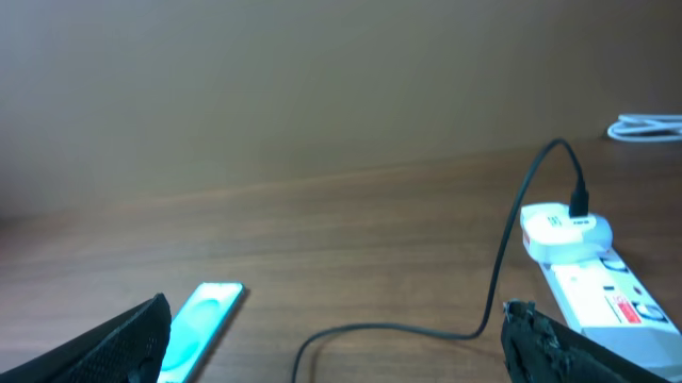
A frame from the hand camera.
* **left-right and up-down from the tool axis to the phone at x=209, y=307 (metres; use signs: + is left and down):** (0.152, 0.222)
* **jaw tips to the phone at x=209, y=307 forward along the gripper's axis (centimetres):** 23.7
